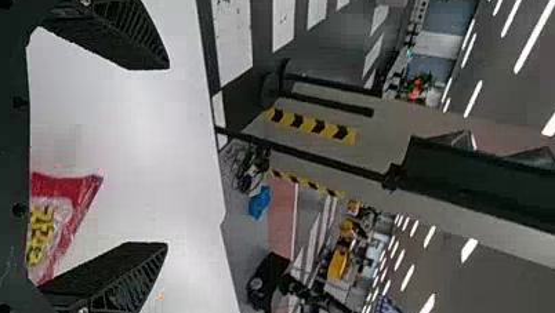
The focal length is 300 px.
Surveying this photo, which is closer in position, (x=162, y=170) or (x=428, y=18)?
(x=162, y=170)

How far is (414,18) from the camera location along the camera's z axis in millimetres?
12761

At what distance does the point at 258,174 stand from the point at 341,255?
24.913 feet

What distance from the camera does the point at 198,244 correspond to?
72.1 cm

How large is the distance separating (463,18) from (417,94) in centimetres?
512.5

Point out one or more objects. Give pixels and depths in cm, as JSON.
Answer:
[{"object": "snack bag", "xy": [61, 215], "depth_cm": 32.9}]

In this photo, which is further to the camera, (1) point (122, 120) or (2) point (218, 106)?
(2) point (218, 106)

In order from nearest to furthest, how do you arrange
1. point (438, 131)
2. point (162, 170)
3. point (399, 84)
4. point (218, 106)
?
point (162, 170), point (218, 106), point (438, 131), point (399, 84)

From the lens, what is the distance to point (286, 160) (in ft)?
9.220

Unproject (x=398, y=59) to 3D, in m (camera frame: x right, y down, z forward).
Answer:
(4.597, -3.685, 11.299)

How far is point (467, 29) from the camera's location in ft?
40.199

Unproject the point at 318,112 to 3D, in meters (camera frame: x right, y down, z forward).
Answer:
(0.356, -0.386, 2.617)

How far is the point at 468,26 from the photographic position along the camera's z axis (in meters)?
12.195

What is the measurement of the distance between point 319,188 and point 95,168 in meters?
2.485

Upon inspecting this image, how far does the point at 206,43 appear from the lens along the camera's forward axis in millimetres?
1674

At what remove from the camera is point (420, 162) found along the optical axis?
1.495 m

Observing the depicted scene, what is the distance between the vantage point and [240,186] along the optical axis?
2544mm

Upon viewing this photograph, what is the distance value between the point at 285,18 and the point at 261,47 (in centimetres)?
41.2
